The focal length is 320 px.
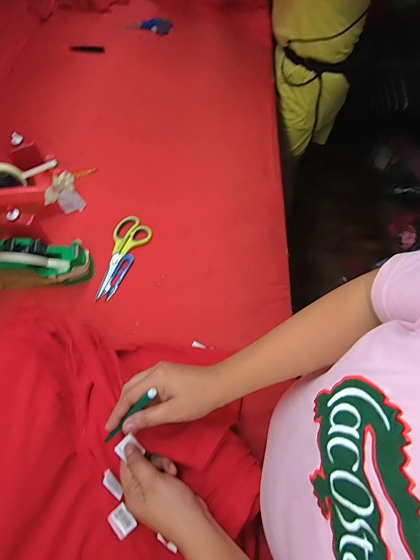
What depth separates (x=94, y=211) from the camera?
700 mm

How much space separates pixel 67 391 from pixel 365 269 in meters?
1.560

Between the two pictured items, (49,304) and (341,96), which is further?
(341,96)

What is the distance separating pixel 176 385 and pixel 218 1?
1189mm

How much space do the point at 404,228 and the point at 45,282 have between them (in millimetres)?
1634

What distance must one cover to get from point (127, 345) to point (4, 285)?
26.3cm

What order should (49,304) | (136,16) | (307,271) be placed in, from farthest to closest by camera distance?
(307,271) > (136,16) > (49,304)

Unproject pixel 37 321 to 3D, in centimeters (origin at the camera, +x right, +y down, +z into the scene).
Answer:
(-25.6, 6.1, 48.0)

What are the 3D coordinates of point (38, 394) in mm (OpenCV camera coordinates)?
(-236, 157, 445)

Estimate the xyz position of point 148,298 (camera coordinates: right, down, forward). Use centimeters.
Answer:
(-11.9, 3.6, 62.7)

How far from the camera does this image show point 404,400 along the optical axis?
21.1 centimetres

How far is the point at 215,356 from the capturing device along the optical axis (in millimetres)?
586

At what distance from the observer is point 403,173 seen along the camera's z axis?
1.622m

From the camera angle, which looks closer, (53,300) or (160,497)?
(160,497)

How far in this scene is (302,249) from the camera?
1663 mm

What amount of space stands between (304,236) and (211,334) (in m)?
1.209

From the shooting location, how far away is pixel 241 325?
2.025ft

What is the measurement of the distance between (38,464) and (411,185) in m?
1.873

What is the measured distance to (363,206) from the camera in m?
1.765

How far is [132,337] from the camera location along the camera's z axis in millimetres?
581

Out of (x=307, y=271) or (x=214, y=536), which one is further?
(x=307, y=271)

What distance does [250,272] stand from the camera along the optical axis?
2.175 ft

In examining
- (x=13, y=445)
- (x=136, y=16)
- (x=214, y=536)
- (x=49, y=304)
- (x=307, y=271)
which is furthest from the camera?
(x=307, y=271)
